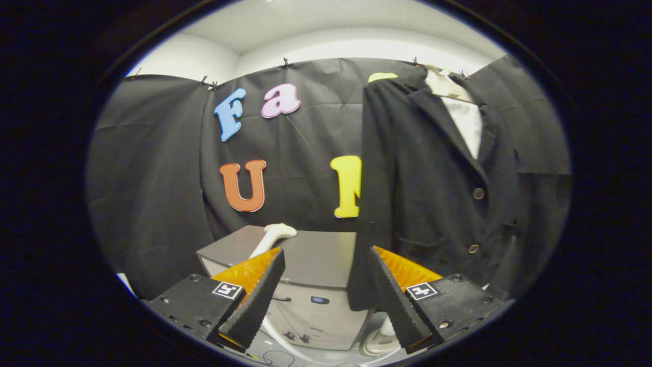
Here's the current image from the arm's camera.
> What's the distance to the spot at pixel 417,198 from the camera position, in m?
0.262 m
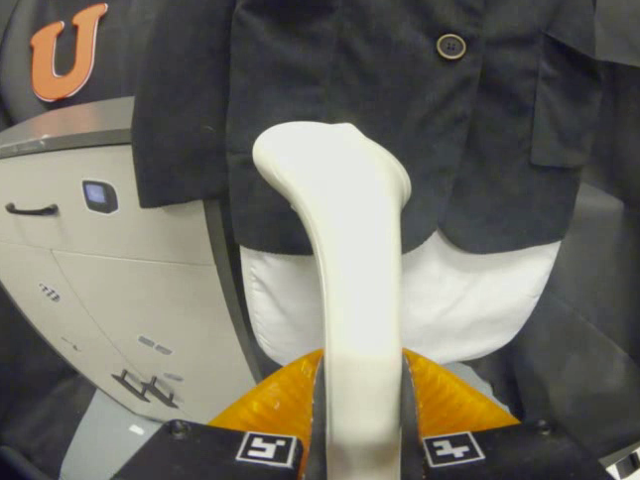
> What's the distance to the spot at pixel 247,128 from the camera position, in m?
0.203 m
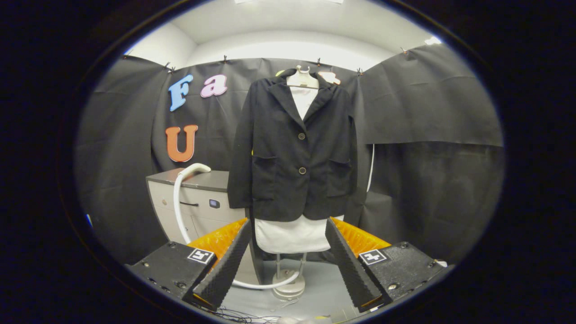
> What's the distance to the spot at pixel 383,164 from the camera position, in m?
0.915 m
